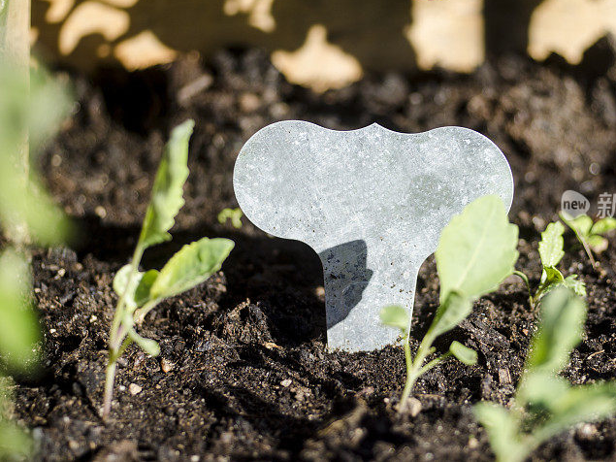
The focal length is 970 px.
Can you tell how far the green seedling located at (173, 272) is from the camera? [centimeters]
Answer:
Maybe 27.5 centimeters.
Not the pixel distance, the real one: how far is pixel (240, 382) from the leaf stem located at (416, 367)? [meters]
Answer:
Just about 0.068 meters.
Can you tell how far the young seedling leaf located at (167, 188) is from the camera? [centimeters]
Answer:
About 25.5 centimeters from the camera.
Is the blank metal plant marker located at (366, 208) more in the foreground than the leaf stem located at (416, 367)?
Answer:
no
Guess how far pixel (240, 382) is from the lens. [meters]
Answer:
I'd say 0.314 meters.
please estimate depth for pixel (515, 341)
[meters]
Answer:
Roughly 0.337 meters from the viewpoint.
